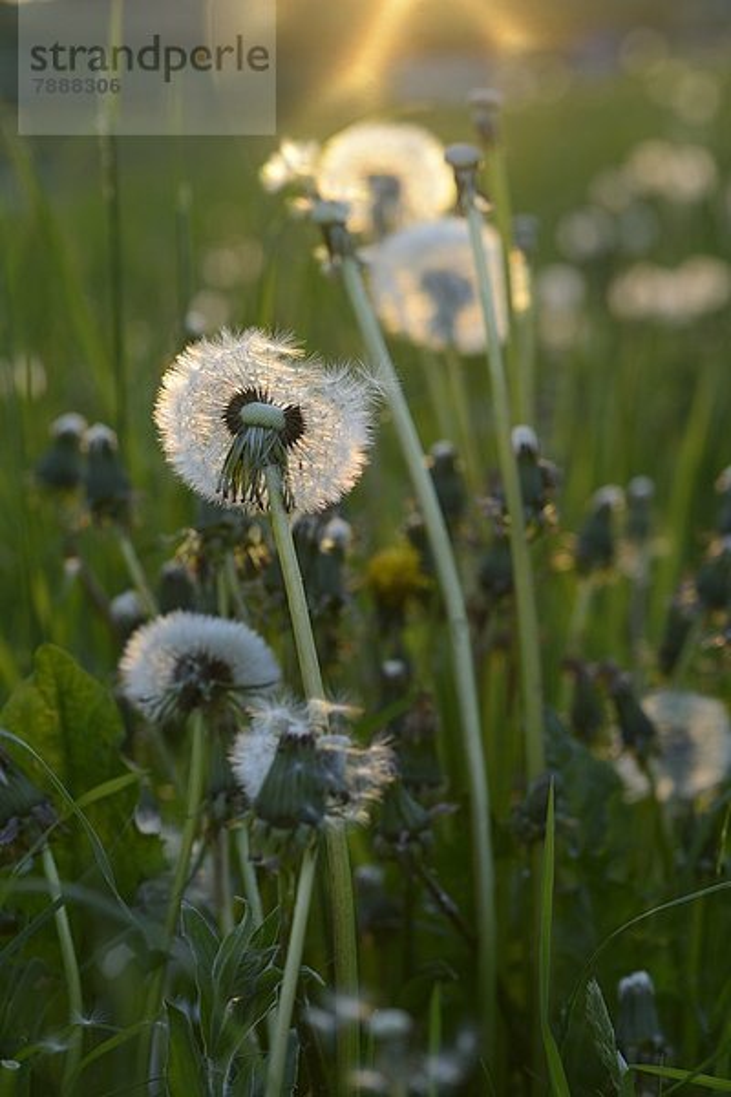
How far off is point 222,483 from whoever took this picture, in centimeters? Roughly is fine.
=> That's 48 centimeters.
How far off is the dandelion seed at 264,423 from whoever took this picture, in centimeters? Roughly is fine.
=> That's 47 centimeters.
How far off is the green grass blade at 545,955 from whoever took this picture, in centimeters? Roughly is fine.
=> That's 49 centimeters.
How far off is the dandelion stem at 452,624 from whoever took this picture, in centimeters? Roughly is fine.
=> That's 58 centimeters.
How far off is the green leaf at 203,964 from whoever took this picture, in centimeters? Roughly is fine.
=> That's 48 centimeters.
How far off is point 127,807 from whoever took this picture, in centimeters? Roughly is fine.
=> That's 59 centimeters.
